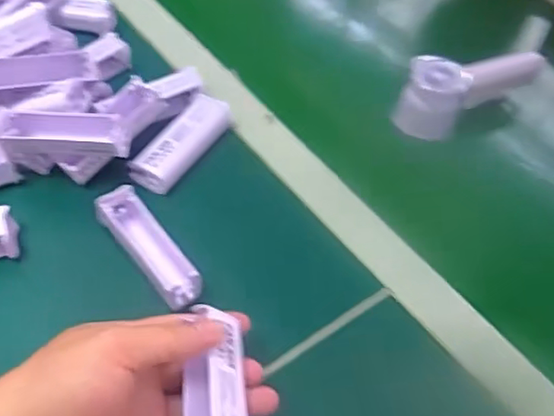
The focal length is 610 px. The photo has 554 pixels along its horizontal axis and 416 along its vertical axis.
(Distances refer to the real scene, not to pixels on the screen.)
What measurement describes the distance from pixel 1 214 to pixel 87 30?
10.13 inches

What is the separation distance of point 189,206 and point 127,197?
64mm

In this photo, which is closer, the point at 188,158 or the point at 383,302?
the point at 383,302

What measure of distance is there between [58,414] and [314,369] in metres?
0.19

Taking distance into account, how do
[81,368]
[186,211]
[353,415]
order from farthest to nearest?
1. [186,211]
2. [353,415]
3. [81,368]

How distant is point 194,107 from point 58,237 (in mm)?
163

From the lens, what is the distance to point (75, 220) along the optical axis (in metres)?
0.49

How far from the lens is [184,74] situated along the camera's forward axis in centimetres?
56.0

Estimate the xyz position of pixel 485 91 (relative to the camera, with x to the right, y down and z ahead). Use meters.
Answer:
(0.197, -0.111, 0.589)

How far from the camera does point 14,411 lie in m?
0.29

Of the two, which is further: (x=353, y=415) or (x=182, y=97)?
(x=182, y=97)

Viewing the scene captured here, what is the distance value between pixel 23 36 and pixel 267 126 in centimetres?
22.7

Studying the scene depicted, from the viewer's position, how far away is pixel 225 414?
32.2cm

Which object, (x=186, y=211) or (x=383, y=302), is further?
(x=186, y=211)

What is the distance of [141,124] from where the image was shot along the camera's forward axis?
51.3 cm

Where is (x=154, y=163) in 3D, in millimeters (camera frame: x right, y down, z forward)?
(-102, -37, 498)

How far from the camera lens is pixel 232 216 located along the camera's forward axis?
511 millimetres

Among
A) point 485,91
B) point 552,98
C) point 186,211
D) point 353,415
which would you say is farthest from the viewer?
point 552,98

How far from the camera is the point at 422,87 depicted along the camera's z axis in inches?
22.11

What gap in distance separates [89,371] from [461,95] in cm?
40.4

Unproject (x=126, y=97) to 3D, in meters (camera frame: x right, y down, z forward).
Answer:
(-0.127, -0.093, 0.507)

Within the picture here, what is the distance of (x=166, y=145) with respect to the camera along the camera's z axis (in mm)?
508

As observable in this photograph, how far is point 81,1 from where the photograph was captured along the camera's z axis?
62.2 centimetres
